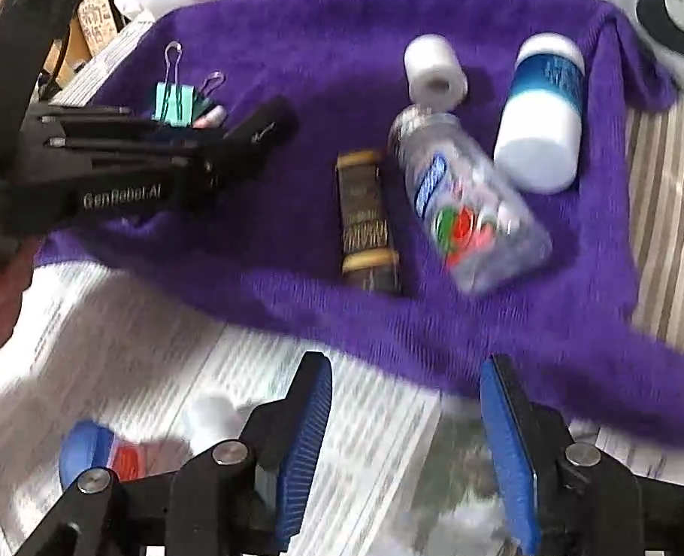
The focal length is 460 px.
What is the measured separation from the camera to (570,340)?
0.120 meters

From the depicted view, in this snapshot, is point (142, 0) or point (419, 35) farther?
point (142, 0)

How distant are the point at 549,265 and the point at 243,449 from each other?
13.4 centimetres

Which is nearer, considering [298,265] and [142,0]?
[298,265]

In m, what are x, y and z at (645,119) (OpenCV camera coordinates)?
(0.157, -0.083, 0.194)

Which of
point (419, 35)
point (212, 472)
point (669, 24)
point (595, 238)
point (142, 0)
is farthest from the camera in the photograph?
point (142, 0)

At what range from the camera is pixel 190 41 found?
1.024 ft

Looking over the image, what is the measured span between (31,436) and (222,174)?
176 mm

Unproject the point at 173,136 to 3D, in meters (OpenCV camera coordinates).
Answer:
(-0.085, -0.068, 0.212)

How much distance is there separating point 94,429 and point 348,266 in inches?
4.79

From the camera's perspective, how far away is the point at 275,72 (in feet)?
0.909

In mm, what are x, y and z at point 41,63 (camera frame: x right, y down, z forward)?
(-98, -64, 112)

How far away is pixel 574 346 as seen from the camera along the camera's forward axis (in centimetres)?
12.0

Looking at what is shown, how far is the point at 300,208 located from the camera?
0.704ft

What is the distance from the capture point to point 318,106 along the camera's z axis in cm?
24.9

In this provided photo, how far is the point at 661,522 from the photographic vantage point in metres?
0.058

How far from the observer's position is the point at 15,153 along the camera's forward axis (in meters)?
0.131

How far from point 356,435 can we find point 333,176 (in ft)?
0.395

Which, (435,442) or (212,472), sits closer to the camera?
(212,472)

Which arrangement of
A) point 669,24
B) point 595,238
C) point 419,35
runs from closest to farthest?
point 595,238 < point 669,24 < point 419,35

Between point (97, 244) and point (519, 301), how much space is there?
0.673 feet

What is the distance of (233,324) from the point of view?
0.655ft
